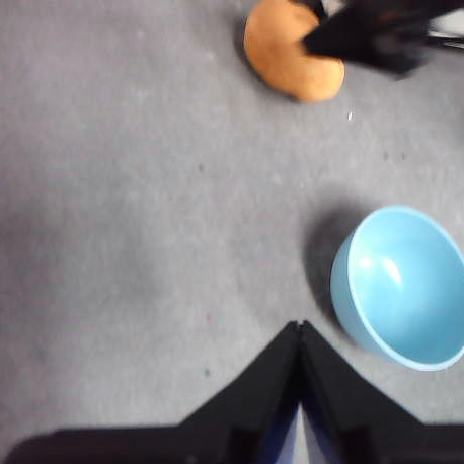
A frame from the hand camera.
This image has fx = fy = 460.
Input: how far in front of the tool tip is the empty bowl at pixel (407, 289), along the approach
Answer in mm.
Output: ~241 mm
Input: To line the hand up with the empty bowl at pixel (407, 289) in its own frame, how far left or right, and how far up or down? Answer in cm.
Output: 9.0 cm to the right, then 9.9 cm down
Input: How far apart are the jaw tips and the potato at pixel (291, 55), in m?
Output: ~0.307 m
